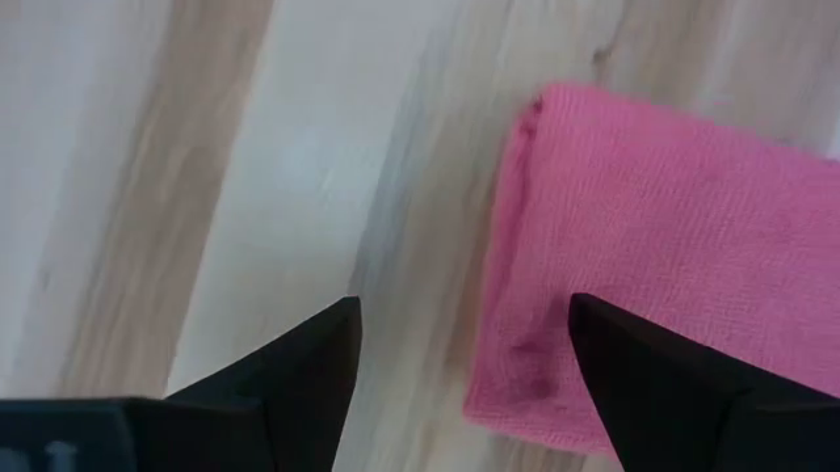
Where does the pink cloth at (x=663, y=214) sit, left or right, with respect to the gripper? right
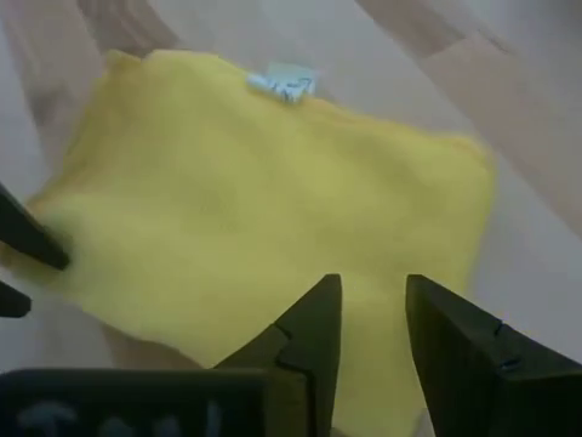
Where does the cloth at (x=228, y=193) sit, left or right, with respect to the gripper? left
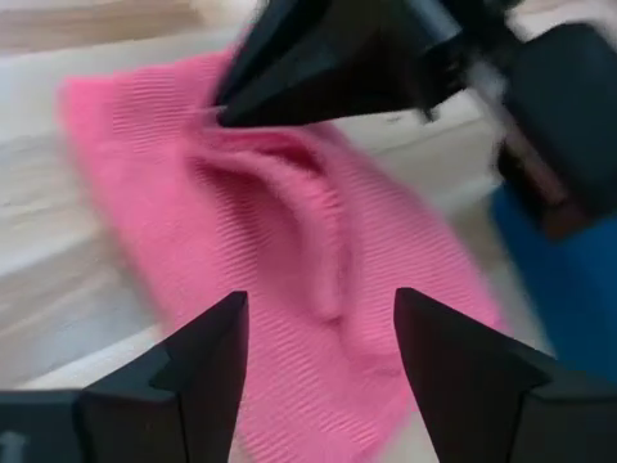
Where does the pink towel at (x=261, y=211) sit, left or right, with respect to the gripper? left
